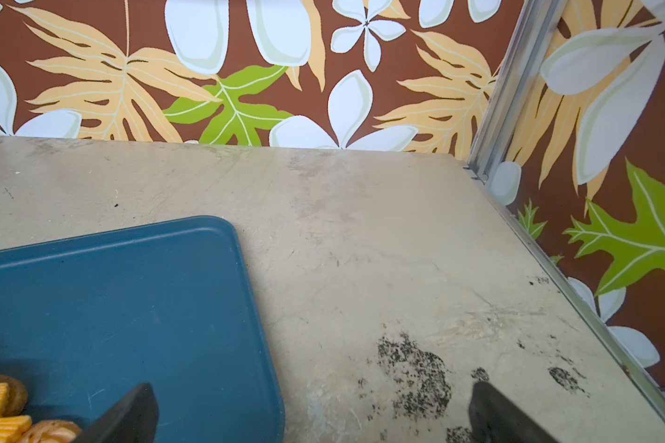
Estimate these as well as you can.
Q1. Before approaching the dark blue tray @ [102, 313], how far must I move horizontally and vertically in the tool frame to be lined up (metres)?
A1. Left 0.157 metres, then down 0.074 metres.

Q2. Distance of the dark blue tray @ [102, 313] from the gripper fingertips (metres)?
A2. 0.210 metres.

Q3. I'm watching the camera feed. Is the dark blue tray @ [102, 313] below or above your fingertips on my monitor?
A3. Above.

